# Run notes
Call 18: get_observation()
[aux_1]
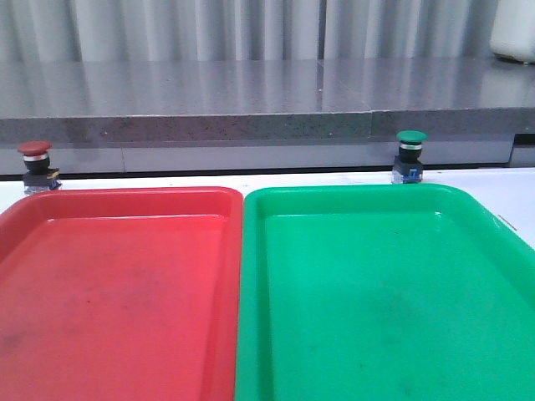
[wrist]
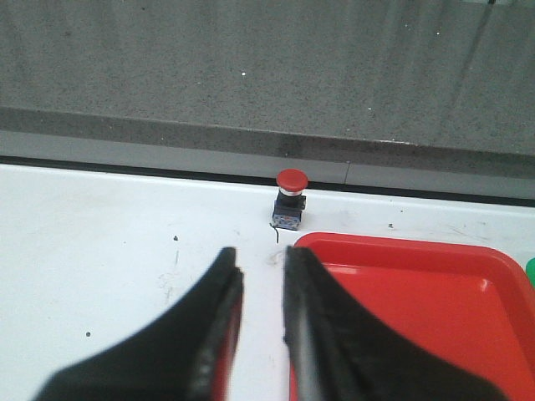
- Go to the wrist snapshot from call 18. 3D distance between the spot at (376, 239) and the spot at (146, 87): 38.3 cm
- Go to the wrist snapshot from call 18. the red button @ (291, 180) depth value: 49.0 cm
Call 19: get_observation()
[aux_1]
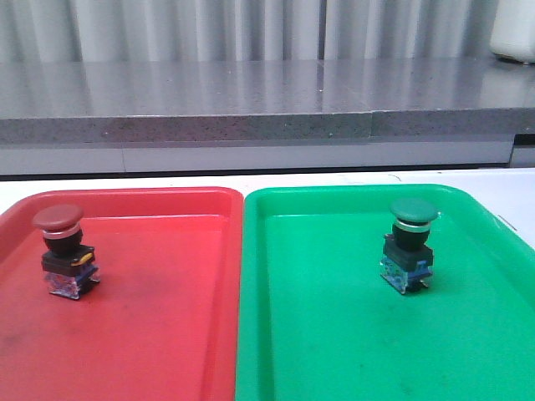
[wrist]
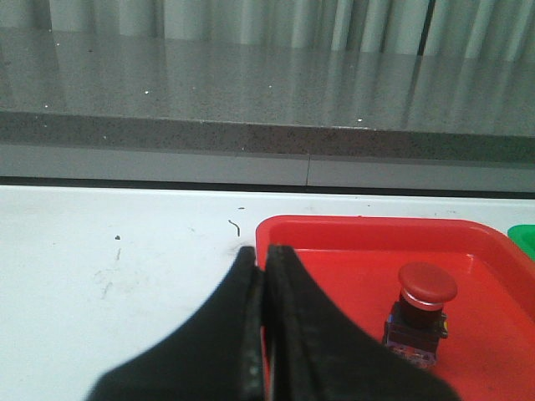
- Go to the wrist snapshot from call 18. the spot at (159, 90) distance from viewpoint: 59.1 cm
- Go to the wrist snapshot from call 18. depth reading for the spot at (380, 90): 63.1 cm
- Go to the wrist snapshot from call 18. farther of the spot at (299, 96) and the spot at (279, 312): The spot at (299, 96)
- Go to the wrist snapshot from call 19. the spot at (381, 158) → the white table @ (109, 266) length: 35.1 cm
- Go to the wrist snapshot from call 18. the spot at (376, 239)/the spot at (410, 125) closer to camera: The spot at (376, 239)
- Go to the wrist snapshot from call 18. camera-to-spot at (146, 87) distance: 59.5 cm
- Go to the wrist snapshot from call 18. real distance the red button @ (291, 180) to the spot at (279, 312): 15.1 cm
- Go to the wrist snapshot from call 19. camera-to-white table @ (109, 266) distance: 39.0 cm
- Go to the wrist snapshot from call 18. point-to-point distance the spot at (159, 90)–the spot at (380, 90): 33.2 cm
